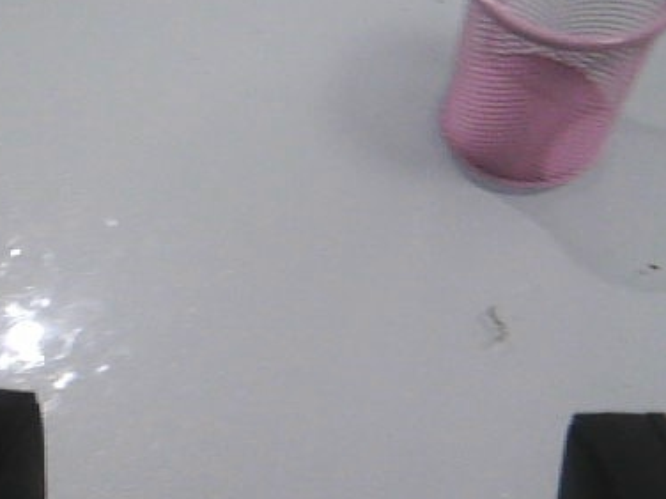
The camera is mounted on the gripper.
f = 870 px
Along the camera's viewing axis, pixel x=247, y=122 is 0.43 m out.
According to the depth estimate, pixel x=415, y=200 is 0.41 m from the camera.
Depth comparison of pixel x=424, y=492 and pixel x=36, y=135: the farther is pixel x=36, y=135.
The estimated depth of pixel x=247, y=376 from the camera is 0.36 m.
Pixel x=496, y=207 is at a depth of 0.41 m.
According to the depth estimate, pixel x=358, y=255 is 0.39 m from the camera.
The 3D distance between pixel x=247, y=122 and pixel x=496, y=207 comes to 0.13 m.
